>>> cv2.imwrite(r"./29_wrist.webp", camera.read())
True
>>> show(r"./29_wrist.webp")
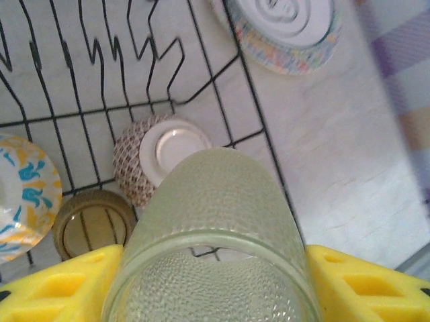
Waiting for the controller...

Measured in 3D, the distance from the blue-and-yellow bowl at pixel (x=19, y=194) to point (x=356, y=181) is 47.3 cm.
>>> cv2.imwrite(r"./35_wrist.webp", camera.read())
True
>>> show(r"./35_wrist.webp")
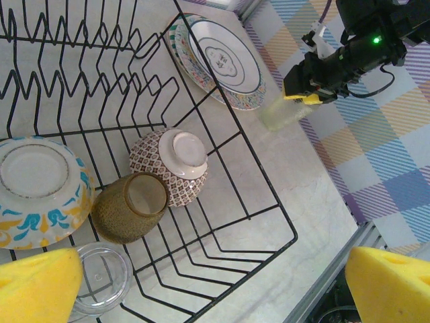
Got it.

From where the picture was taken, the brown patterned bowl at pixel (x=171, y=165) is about 32.8 cm away.
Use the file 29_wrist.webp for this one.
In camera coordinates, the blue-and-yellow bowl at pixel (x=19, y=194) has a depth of 20.6 cm.
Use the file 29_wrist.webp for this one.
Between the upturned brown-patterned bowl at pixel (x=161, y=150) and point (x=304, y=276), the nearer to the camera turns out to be point (x=304, y=276).
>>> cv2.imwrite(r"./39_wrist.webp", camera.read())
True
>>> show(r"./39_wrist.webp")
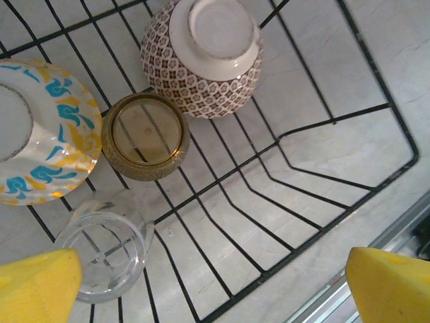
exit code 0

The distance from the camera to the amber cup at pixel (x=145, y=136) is 16.7 cm.
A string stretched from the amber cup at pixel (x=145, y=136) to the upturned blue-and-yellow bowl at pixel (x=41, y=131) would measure 7.2 cm.
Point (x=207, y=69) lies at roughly 20.2 cm from the camera.
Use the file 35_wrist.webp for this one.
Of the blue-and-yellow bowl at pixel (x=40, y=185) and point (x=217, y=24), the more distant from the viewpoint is point (x=217, y=24).
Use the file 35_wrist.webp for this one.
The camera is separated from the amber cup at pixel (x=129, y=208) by 25.0 cm.
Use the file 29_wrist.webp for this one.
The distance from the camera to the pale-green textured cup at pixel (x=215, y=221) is 6.5 cm.
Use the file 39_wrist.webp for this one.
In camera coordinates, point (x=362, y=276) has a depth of 8.4 cm.
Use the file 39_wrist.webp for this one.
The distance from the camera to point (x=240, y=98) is 24.0 cm.
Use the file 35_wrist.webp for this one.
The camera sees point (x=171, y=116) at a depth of 46.8 cm.
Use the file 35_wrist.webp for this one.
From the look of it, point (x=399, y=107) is 63.3 cm from the camera.
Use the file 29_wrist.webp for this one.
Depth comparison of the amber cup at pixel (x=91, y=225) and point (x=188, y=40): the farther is point (x=188, y=40).
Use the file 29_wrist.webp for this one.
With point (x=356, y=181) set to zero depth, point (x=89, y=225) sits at -26.0 cm.
